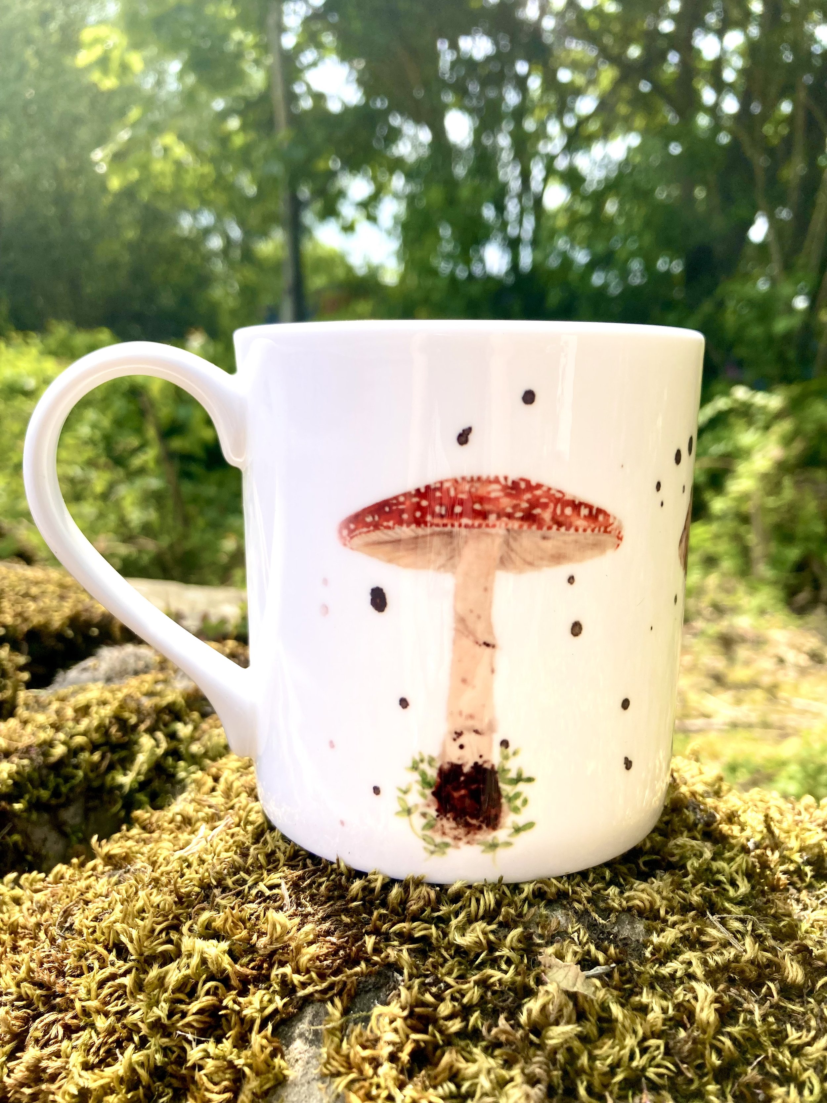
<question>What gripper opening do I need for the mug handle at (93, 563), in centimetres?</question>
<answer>3.8 centimetres</answer>
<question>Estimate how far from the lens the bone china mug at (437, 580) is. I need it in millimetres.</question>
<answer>159 millimetres</answer>
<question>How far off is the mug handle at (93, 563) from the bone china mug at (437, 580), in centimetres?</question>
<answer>6.6 centimetres</answer>
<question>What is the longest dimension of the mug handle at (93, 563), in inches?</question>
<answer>3.0 inches</answer>
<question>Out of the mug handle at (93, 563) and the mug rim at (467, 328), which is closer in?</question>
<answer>The mug rim</answer>
